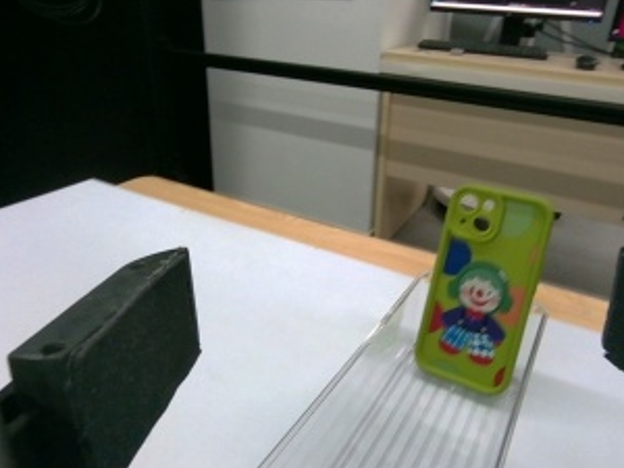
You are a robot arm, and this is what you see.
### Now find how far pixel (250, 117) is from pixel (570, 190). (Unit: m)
As the crow flies, pixel (570, 190) to pixel (250, 117) is 1.20 m.

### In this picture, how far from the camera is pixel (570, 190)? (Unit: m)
From the lens, pixel (570, 190) is about 1.31 m away.

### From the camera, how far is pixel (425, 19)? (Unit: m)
The camera sees pixel (425, 19) at a depth of 1.72 m.

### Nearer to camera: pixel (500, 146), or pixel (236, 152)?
Comparing how far pixel (500, 146) and pixel (236, 152) are from the camera, the nearer is pixel (500, 146).

